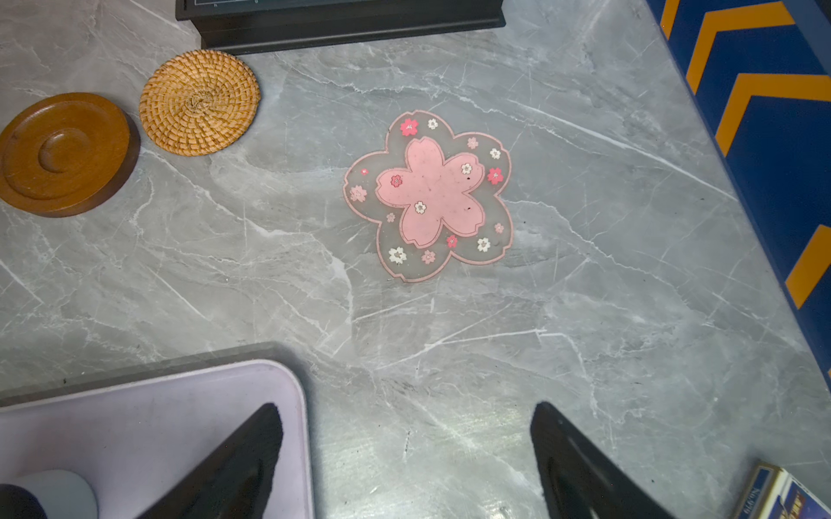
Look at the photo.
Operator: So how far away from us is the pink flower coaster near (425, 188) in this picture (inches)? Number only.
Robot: 10.3
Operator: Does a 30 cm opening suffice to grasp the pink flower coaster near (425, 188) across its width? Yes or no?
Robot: yes
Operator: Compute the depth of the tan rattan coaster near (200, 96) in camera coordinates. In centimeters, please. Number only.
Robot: 27.5
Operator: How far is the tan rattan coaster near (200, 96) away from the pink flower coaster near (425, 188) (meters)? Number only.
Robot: 0.227
